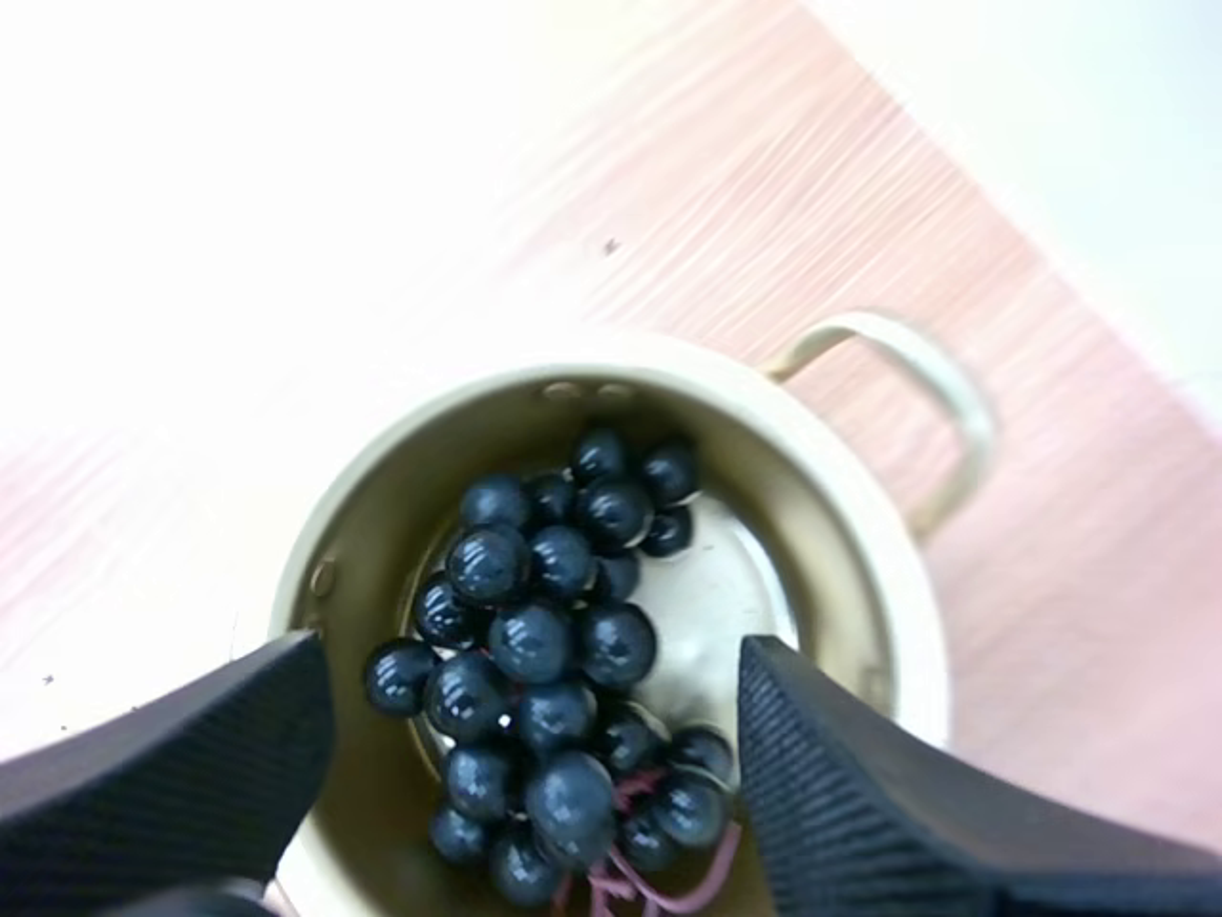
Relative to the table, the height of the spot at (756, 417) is seven centimetres.
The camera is twenty-four centimetres above the table.
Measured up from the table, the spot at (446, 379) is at seven centimetres.
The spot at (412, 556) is three centimetres above the table.
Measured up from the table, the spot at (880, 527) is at seven centimetres.
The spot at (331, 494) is seven centimetres above the table.
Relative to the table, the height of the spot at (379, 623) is three centimetres.
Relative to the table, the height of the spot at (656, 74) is zero centimetres.
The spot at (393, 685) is five centimetres above the table.
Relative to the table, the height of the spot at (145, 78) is zero centimetres.
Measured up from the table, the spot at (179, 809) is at sixteen centimetres.
